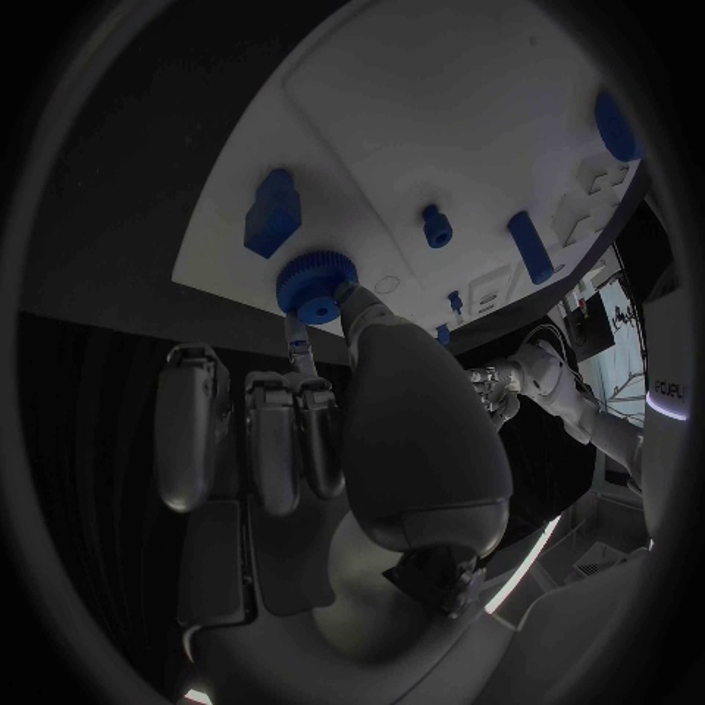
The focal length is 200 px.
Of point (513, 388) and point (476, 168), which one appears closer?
point (476, 168)

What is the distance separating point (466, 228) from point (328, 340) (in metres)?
0.20

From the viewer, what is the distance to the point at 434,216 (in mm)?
81

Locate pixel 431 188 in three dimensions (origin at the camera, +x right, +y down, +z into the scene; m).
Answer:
(0.037, -0.060, 0.074)

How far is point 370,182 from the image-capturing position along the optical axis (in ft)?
0.23

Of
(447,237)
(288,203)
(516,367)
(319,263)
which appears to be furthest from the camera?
(516,367)

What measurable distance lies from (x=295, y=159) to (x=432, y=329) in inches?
11.90

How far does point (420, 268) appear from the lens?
131 mm

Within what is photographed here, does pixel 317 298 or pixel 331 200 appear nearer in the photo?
pixel 331 200

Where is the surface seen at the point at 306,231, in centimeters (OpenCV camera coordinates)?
(-2.4, -5.5, 10.2)

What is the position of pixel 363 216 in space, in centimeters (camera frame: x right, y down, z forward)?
(0.8, -6.1, 10.1)

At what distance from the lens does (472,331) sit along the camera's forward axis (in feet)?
1.39

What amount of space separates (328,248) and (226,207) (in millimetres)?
64

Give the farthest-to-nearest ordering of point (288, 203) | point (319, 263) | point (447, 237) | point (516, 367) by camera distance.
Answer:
point (516, 367) → point (319, 263) → point (447, 237) → point (288, 203)

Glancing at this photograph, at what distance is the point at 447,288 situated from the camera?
19.7 cm

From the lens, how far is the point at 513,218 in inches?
3.54

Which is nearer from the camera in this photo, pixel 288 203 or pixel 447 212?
pixel 288 203

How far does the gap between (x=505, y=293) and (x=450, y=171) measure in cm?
22.9

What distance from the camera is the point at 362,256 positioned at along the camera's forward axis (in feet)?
0.43

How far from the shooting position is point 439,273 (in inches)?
5.65

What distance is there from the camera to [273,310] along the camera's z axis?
16.7 cm

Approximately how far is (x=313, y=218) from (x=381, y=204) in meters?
0.04

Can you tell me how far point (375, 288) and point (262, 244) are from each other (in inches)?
4.64
